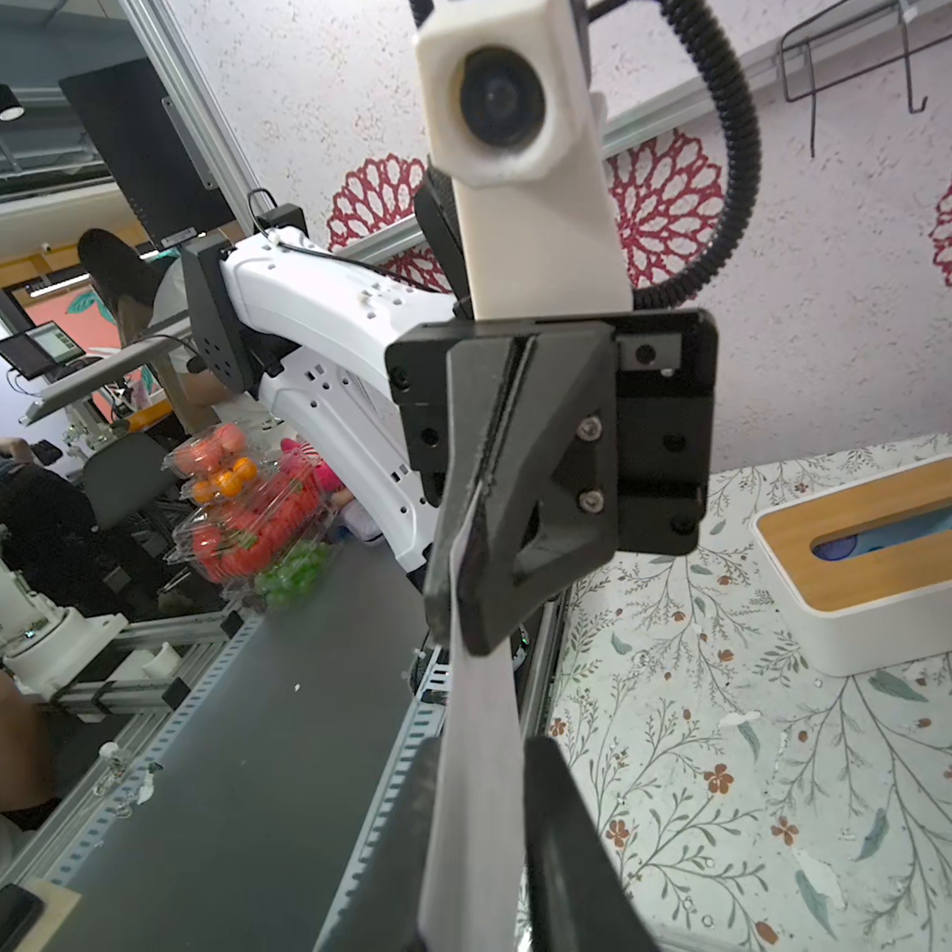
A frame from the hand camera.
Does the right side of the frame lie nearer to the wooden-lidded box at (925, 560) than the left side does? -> yes
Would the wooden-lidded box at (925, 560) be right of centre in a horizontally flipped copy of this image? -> no
